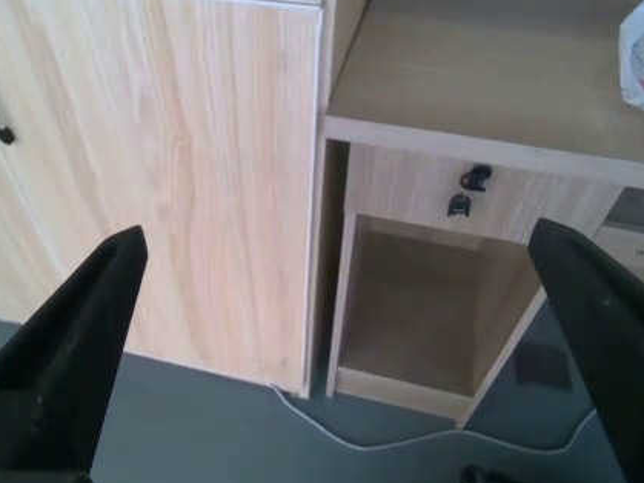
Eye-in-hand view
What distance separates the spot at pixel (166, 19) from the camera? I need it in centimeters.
It's 50.2 centimeters away.
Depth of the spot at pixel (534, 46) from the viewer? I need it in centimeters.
Looks like 67.4 centimeters.
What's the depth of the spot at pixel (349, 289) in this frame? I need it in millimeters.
Close to 828 millimeters.
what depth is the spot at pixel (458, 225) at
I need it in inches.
I'd estimate 25.0 inches.
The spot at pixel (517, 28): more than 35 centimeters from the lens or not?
Yes.
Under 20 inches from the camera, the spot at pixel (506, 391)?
No.
